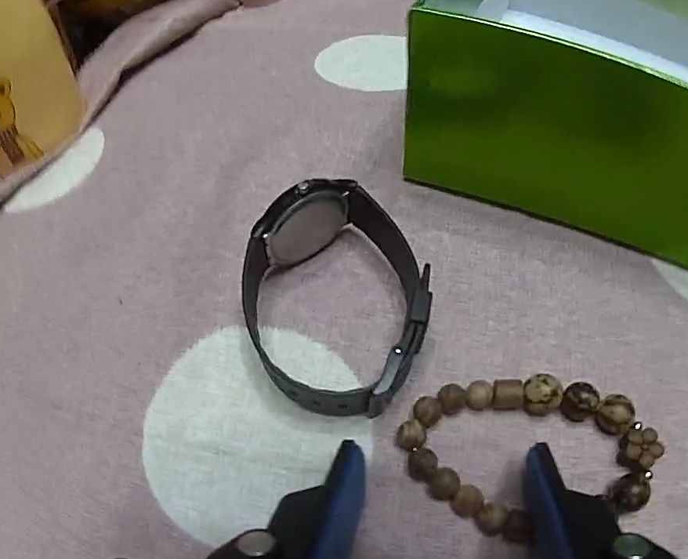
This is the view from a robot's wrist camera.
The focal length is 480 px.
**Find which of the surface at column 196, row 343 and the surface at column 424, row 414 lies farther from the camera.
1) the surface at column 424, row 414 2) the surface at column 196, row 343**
2)

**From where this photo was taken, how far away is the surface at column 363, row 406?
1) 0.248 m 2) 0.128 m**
2)

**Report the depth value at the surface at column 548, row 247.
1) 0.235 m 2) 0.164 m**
2)

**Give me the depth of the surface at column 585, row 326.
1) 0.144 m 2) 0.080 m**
1)

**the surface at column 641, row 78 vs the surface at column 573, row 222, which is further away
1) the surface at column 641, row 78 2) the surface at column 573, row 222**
2)

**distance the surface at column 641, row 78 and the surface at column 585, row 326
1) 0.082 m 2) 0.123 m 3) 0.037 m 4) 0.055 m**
1)

